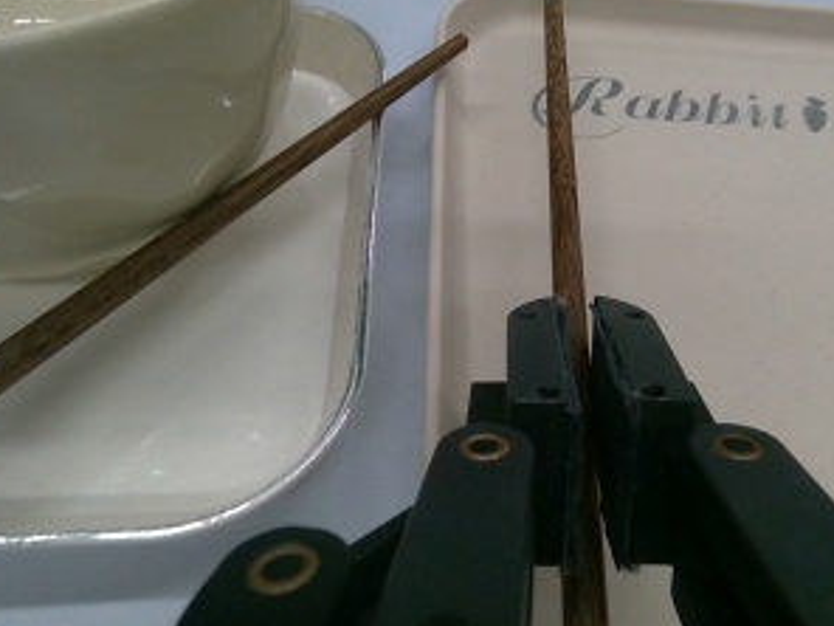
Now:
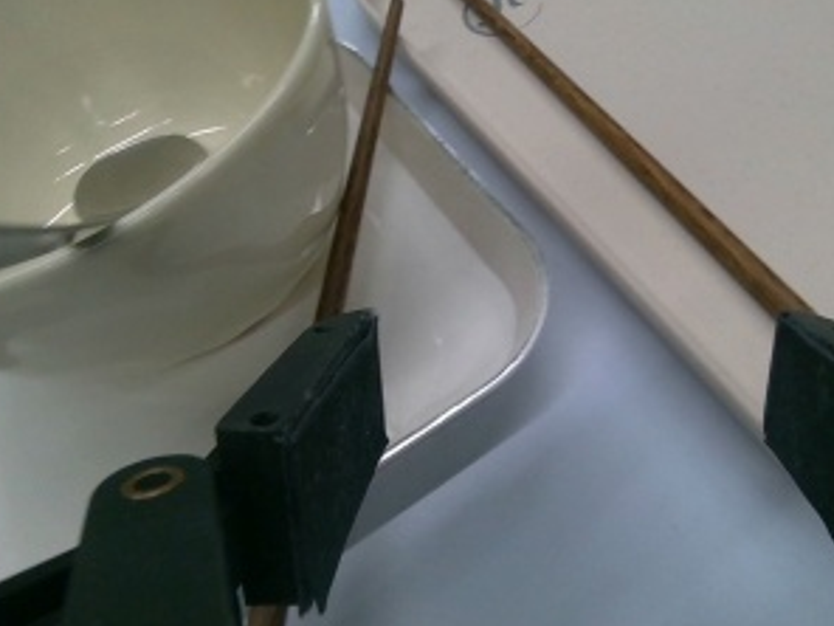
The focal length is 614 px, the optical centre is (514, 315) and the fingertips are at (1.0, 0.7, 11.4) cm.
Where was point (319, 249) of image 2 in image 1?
[125, 245]
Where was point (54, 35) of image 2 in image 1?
out of view
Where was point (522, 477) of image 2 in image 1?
out of view
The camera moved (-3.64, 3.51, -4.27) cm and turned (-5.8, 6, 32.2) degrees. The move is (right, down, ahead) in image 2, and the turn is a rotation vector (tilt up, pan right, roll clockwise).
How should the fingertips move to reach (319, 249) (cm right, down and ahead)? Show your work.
In image 1: (125, 245)
Lens distortion: small
Corrected for the turn = (125, 245) rotated by (5.8, -6, -32.2) degrees = (39, 432)
Parallax in x = 39 - 319 = -280 px
Pixels from centre = 39 - 514 = -475 px
Depth = (focal length · move right - pixels from centre · move ahead) / parallax = (614 · (-3.64) - (-475) · (-4.27)) / (-280) = (-2234.96 - 2028.25) / (-280) = -4263.21 / (-280) = 15.2 cm
Right of the camera = (x - centre x) · depth / focal length = (319 - 514) · 15.2 / 614 = -4.8 cm
Down from the camera = (y - centre y) · depth / focal length = (249 - 315) · 15.2 / 614 = -1.6 cm
From the fingertips = (right, down, depth) - fingertips = (-4.8, -1.6, 15.2) - (1.0, 0.7, 11.4) = (-5.8, -2.3, 3.8) cm
Between the fingers? no
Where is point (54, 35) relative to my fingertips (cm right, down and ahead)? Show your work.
In image 1: out of view, so can't triangulate
Estimated depth ≈ 16.0 cm
Right of the camera ≈ -12.1 cm
Down from the camera ≈ -7.4 cm
From the fingertips = (right, down, depth) - fingertips = (-12.1, -7.4, 16.0) - (1.0, 0.7, 11.4) = (-13.1, -8.1, 4.6) cm
Between the fingers? no
